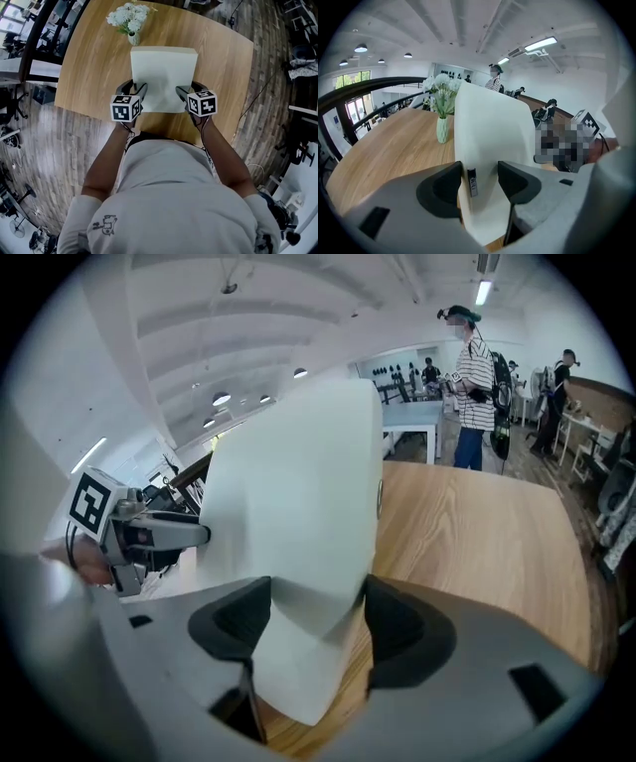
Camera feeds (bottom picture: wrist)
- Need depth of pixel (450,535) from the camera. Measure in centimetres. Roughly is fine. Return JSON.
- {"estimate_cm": 23}
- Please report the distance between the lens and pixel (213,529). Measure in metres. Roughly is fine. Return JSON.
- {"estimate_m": 0.17}
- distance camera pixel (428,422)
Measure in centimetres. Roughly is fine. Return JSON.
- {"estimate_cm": 80}
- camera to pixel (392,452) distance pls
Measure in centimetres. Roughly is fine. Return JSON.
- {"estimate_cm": 214}
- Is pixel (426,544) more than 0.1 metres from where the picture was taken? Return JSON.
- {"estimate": true}
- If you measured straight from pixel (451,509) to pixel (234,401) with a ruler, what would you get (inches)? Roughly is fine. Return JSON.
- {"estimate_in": 308}
